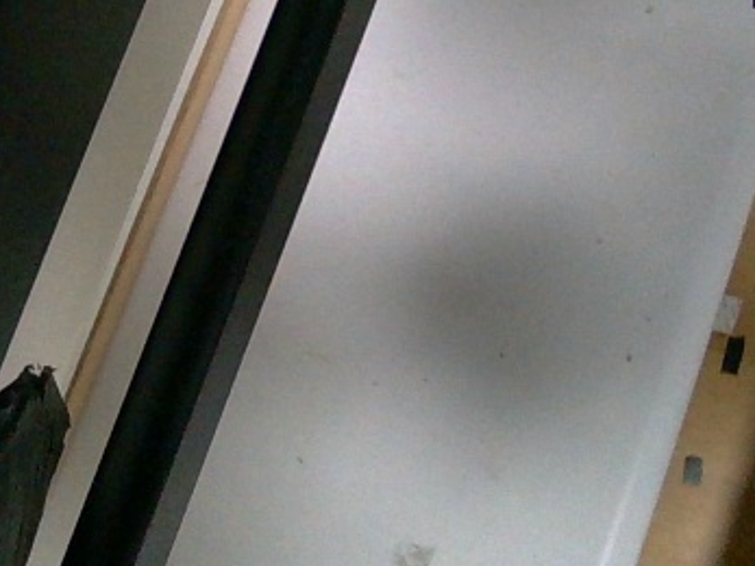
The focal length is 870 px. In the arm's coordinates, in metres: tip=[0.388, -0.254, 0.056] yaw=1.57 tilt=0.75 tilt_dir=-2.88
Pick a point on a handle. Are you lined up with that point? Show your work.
Handle: pixel (279, 146)
Going straight down, the gripper lands at: (467, 380)
Error right in the picture ≈ -0.010 m
Error up in the picture ≈ 0.025 m
Picture right, in the arm's axes = (cos(yaw), sin(yaw)) = (cos(1.57), sin(1.57)) = (0.001, 1.000)
Picture up, in the arm's axes = (-sin(yaw), cos(yaw)) = (-1.000, 0.001)
Move = error right · picture right + error up · picture up = -0.010 · (0.001, 1.000) + 0.025 · (-1.000, 0.001) = (-0.025, -0.010) m
Target = tip + move = (0.388, -0.254) + (-0.025, -0.010) = (0.363, -0.264) m
Length of the move = √((-0.025)² + (-0.010)²) = 0.027 m
Lined up (within 0.02 m)? 0.027 ≥ 0.02, so no
